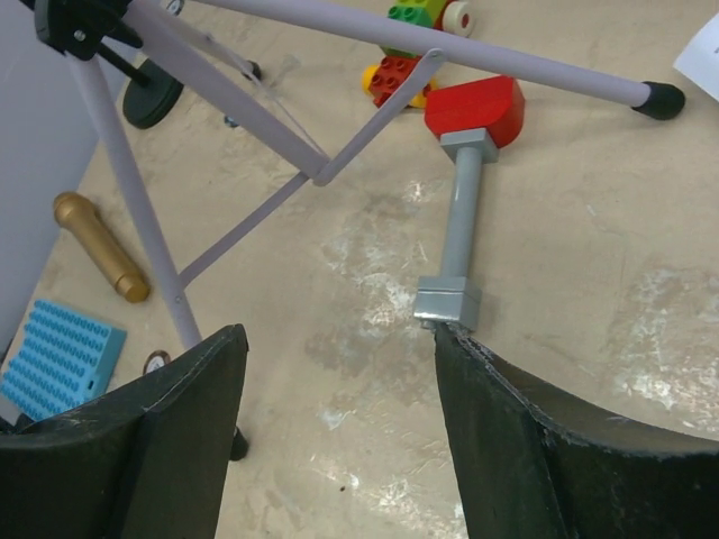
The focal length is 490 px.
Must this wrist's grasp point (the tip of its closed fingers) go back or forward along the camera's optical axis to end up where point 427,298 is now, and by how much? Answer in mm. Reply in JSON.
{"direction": "forward", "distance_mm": 165}

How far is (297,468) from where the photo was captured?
14.18 inches

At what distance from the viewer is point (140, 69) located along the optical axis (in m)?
0.654

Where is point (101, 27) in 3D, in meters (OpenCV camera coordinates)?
(-0.119, -0.112, 0.220)

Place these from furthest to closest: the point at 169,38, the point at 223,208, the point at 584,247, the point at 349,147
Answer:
the point at 223,208
the point at 349,147
the point at 584,247
the point at 169,38

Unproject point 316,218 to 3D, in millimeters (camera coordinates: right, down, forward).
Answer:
(-38, -45, 428)

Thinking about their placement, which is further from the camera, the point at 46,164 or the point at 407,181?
the point at 46,164

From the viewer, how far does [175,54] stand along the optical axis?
25.7 centimetres

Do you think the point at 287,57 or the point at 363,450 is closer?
the point at 363,450

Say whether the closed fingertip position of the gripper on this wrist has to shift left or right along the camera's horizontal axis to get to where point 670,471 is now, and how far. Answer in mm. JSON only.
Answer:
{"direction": "right", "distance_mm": 35}

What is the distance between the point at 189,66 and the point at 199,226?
269mm

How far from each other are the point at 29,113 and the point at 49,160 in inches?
2.66

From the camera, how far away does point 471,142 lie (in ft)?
1.094

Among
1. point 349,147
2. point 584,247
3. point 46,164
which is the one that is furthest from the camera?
point 46,164

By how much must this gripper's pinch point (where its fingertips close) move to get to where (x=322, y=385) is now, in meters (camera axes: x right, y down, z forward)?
(-0.021, 0.061, 0.224)

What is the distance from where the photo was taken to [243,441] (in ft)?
1.260

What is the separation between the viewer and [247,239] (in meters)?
0.466

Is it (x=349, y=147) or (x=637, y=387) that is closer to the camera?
(x=637, y=387)

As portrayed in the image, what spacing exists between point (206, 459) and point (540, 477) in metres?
0.071

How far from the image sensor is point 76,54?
0.223m

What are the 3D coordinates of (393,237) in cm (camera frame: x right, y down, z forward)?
(2.6, -2.5, 38.0)

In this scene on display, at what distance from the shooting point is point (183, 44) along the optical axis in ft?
0.851

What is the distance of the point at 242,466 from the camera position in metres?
0.387

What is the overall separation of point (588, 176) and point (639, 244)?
0.182ft

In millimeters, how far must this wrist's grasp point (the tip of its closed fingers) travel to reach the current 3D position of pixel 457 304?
166

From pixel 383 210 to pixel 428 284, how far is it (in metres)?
0.099

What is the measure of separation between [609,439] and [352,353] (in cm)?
30.7
